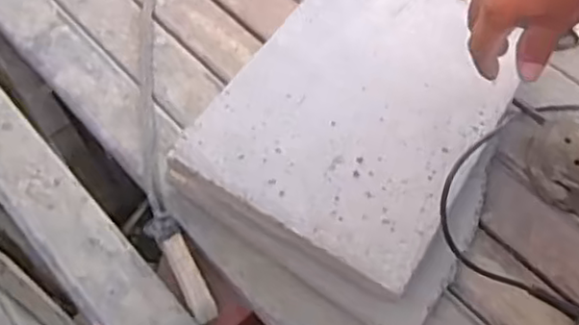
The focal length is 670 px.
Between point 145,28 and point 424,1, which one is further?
point 145,28

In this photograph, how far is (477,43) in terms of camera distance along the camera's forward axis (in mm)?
466

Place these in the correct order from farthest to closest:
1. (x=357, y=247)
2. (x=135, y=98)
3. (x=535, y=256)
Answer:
(x=135, y=98) > (x=535, y=256) > (x=357, y=247)

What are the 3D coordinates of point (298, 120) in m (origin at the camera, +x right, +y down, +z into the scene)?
(0.011, -0.043, 0.693)

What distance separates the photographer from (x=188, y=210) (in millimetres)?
761

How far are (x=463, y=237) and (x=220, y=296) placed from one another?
0.27 metres

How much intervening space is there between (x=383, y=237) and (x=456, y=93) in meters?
0.18

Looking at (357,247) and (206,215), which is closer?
(357,247)

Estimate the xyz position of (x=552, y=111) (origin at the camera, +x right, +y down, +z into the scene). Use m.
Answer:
(0.325, -0.063, 0.800)

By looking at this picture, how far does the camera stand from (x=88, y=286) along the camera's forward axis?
0.74 m

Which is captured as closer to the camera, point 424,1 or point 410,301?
point 410,301

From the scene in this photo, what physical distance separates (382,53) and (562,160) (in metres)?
0.23

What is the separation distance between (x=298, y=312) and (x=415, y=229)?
0.477ft

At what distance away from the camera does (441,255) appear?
677 millimetres

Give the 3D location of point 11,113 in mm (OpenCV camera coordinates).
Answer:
(-338, -62, 875)

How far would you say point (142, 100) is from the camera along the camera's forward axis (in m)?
0.86

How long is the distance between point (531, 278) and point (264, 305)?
28.0 cm

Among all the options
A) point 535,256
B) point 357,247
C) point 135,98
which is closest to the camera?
point 357,247

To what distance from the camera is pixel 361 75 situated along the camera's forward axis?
0.72m

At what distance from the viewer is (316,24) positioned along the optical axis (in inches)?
29.86

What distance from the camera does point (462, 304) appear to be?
2.262 ft

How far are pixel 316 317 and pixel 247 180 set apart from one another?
0.15 metres

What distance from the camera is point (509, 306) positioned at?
68.7cm
